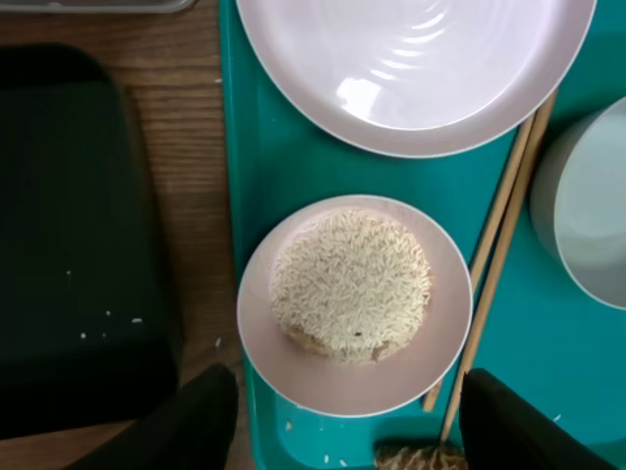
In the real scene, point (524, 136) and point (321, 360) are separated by 6.9 inches, point to point.
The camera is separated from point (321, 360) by 9.8 inches.
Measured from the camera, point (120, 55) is 9.1 inches away.
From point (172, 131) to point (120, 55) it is 1.8 inches.
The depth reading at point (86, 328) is 10.2 inches.
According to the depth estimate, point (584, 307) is 10.4 inches from the camera.
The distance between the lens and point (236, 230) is 9.3 inches.
